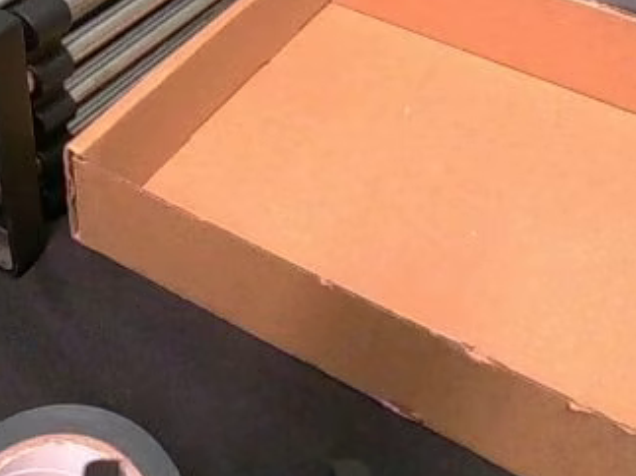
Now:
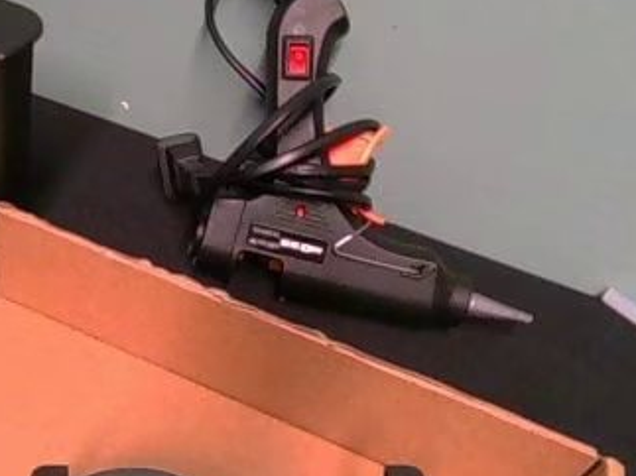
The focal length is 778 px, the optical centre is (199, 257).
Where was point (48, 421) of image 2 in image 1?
[384, 69]
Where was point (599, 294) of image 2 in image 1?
out of view
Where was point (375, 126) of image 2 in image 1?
out of view
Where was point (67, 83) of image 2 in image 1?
out of view
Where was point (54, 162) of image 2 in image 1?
out of view
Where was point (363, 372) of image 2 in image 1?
[622, 27]
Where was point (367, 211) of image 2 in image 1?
out of view
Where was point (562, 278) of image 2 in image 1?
out of view
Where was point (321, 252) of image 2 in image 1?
out of view
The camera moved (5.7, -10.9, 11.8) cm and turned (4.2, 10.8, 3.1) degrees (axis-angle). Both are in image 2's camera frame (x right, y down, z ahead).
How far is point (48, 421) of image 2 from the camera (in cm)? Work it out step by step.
Match in image 1: (384, 69)
Lens distortion: small
With the camera's turn undone = (384, 69) rotated by (-4.2, -10.8, -3.1) degrees = (224, 127)
Shift in y = 127 - 421 = -294 px
Pixels from centre = 127 - 257 = -130 px
Depth = (focal length × move down - pixels from centre × move ahead) / shift = (778 × (-10.9) - (-130) × 11.8) / (-294) = (-8480.2 - (-1534)) / (-294) = -6946.2 / (-294) = 23.6 cm
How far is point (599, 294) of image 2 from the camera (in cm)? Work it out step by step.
Match in image 1: out of view, so can't triangulate
Depth by eye ≈ 31.4 cm
